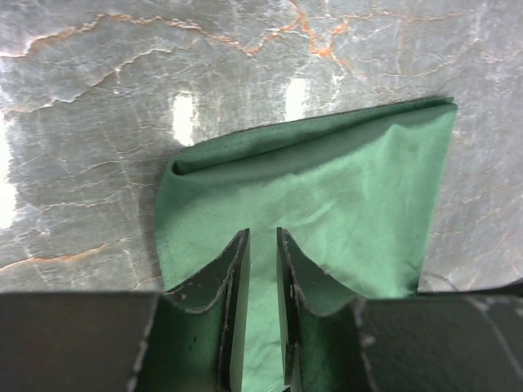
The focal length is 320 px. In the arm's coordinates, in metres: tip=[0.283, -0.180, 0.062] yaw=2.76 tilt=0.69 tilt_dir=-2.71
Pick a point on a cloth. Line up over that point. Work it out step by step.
Cloth: pixel (347, 180)
Where the gripper would land: (223, 201)
Gap right in the image: about 0.096 m
Gap up in the image: about -0.003 m
Image right, in the arm's axes = (cos(yaw), sin(yaw)) = (cos(2.76), sin(2.76)) = (-0.928, 0.372)
Image up, in the arm's axes = (-sin(yaw), cos(yaw)) = (-0.372, -0.928)
Move = gap right * image right + gap up * image up = 0.096 * (-0.928, 0.372) + (-0.003) * (-0.372, -0.928) = (-0.088, 0.038) m
Target = tip + move = (0.283, -0.180) + (-0.088, 0.038) = (0.195, -0.142) m
Length of the move = sqrt((-0.088)^2 + 0.038^2) = 0.096 m
Lined up before moving (within 0.02 m)? 0.096 >= 0.02, so no
